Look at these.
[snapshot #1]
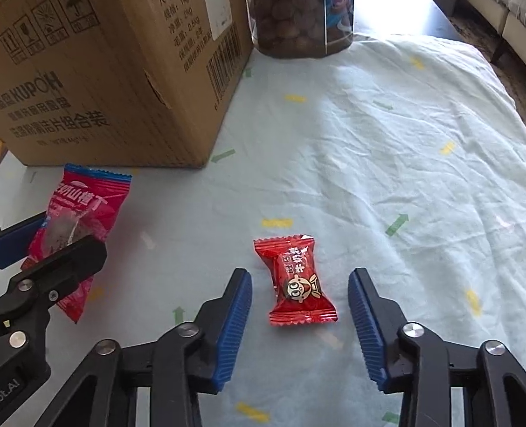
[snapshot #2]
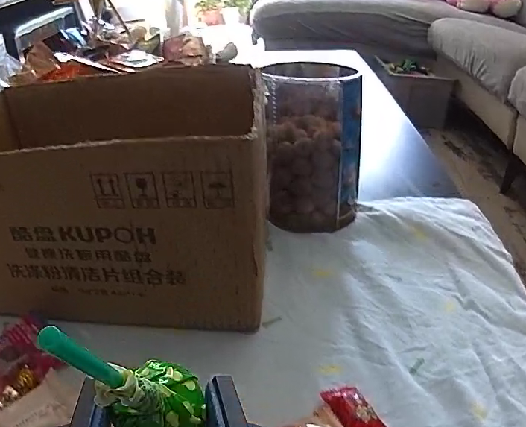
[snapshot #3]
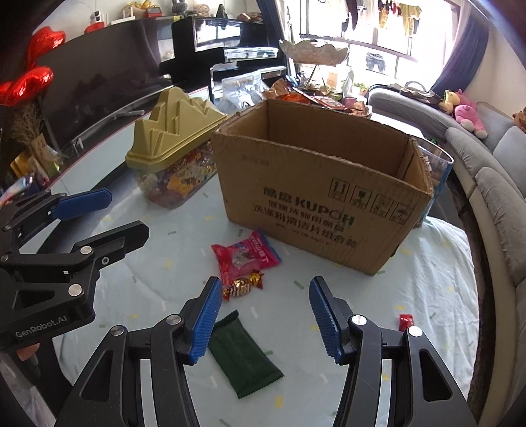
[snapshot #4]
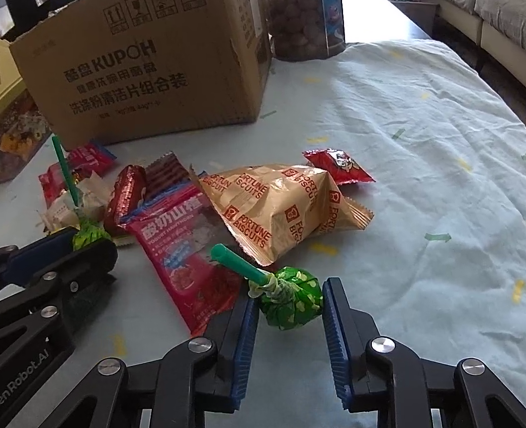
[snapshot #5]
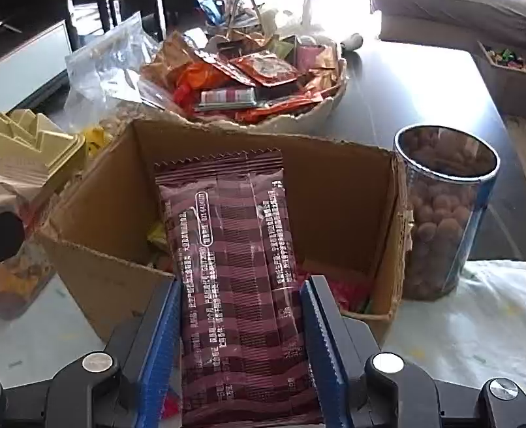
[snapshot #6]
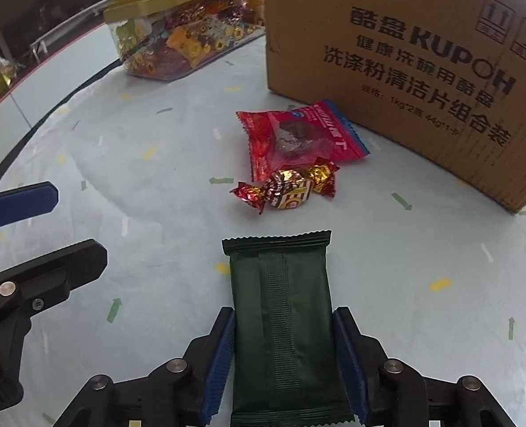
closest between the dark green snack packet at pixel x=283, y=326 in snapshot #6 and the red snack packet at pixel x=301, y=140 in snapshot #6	the dark green snack packet
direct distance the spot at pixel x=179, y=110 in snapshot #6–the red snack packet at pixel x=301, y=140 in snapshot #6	12.5 centimetres
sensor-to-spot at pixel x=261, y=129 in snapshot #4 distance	24.2 centimetres
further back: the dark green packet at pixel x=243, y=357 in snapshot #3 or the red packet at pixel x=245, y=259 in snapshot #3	the red packet
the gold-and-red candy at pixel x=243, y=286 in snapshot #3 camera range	22.3 centimetres
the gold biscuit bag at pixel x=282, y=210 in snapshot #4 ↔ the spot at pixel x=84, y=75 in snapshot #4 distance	22.3 centimetres
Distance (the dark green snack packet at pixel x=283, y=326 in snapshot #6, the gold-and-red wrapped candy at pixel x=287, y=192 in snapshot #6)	7.0 centimetres
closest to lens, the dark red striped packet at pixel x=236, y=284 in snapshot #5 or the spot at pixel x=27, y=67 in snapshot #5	the dark red striped packet at pixel x=236, y=284 in snapshot #5
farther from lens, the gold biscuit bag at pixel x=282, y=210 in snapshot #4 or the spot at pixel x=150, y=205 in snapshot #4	the spot at pixel x=150, y=205 in snapshot #4
